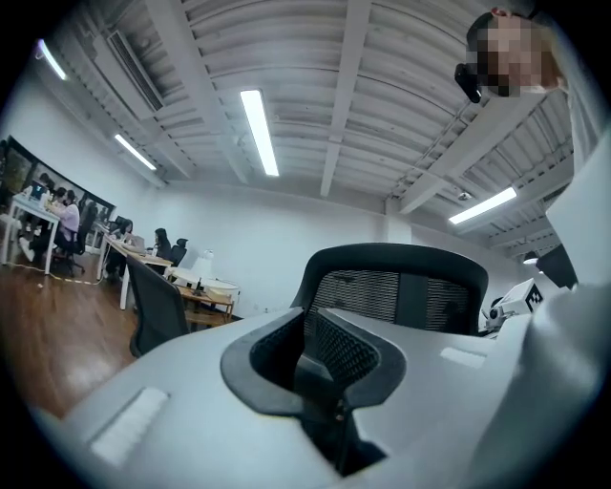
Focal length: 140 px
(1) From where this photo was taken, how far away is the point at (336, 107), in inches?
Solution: 42.9 in
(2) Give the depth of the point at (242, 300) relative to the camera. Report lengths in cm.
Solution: 231.8 cm
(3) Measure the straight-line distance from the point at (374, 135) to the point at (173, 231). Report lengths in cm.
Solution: 423.5 cm
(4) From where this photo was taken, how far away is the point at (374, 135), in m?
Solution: 1.507 m
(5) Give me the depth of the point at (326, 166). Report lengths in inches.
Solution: 75.5 in
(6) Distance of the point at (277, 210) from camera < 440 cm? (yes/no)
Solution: yes
